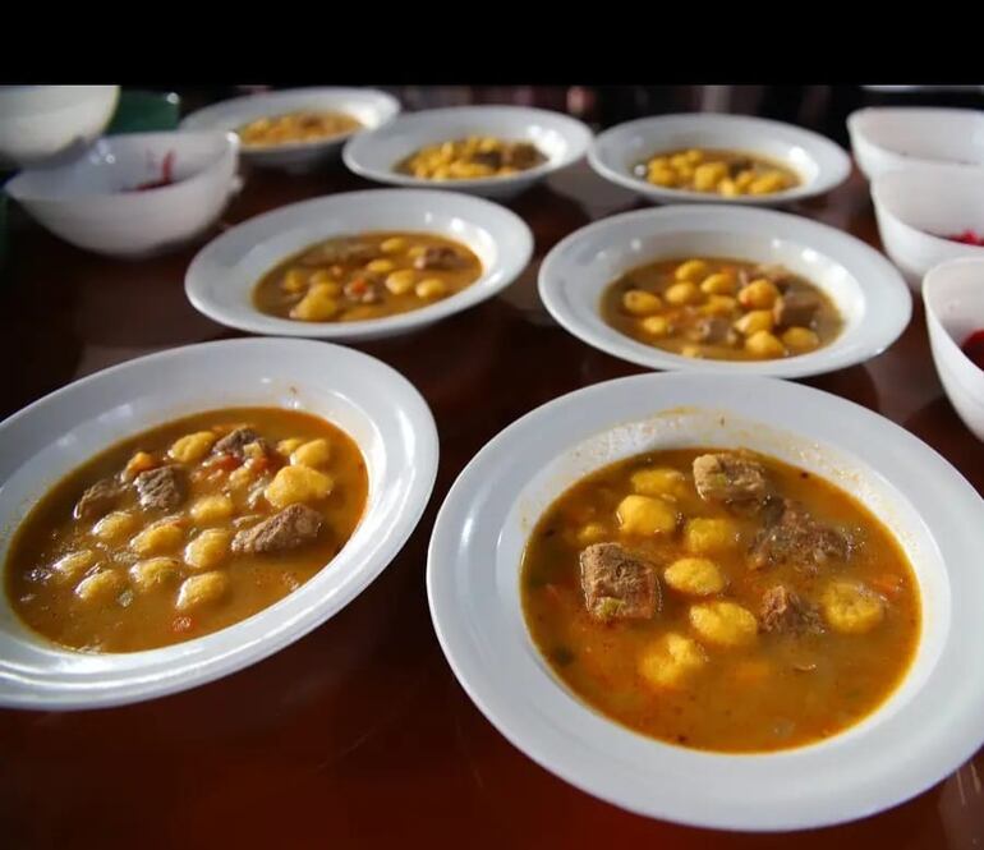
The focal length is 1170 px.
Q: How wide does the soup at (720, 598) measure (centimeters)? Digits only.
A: 16.1
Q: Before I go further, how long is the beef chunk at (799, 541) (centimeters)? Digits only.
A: 4.0
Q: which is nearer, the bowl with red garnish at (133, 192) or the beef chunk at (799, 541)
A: beef chunk
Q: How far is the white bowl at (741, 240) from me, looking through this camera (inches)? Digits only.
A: 27.6
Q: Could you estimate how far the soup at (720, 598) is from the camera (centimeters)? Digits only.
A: 47.6
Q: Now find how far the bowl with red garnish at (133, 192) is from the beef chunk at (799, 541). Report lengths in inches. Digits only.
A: 17.5
